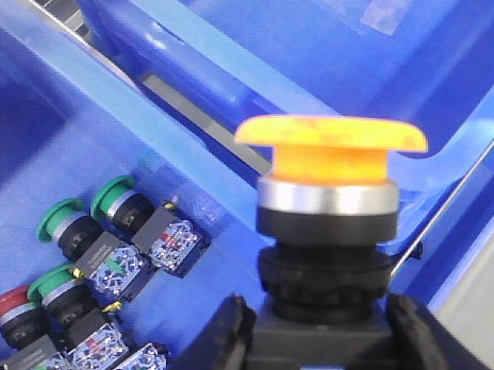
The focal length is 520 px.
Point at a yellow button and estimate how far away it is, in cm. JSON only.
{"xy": [329, 150], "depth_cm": 10.1}
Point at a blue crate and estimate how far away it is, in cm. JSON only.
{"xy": [442, 57], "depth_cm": 43.5}
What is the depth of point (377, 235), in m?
0.106
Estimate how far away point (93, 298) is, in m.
0.349
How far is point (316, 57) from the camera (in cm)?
43.6
